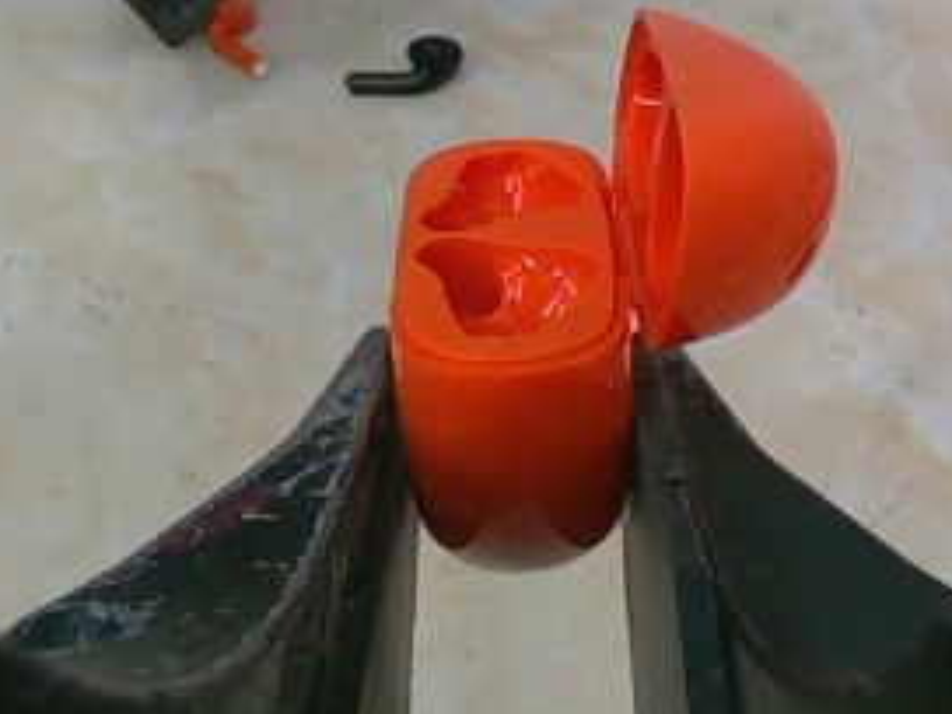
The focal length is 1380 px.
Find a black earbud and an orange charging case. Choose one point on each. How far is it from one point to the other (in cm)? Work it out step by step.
Black earbud: pixel (432, 57), depth ≈ 37.1 cm
Orange charging case: pixel (533, 250), depth ≈ 12.4 cm
Gap across the image ≈ 5.2 cm
Depth gap = 37.1 - 12.4 = 24.7 cm
Straight-line distance = √(gap across the image² + depth gap²) = √(5.2² + 24.7²) = 25.2 cm
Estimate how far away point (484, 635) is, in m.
0.266
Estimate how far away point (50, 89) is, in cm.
37.1
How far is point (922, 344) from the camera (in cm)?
31.6
